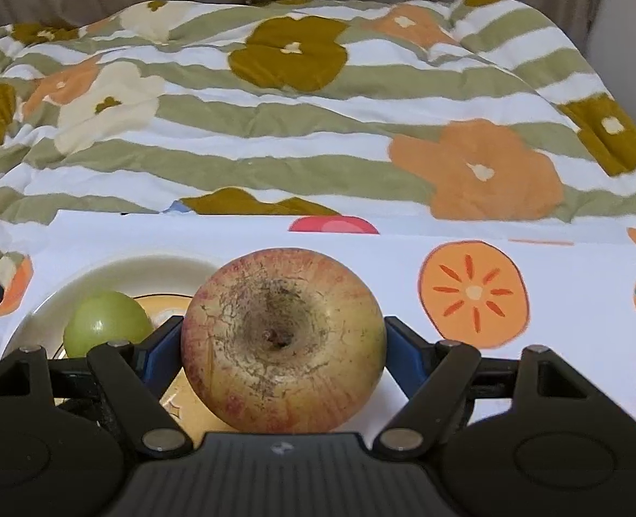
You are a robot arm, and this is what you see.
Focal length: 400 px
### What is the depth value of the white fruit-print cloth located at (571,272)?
Approximately 26.8 cm.

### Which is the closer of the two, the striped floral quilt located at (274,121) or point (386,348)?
Point (386,348).

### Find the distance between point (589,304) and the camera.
Approximately 25.1 cm.

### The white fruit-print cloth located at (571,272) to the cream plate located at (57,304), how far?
Approximately 36.7 cm.

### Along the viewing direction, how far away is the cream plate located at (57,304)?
Approximately 22.0 cm.

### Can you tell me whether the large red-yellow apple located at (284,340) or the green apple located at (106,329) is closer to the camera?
The large red-yellow apple.

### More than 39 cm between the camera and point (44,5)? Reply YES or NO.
YES.

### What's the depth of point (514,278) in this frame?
Approximately 26.6 cm.

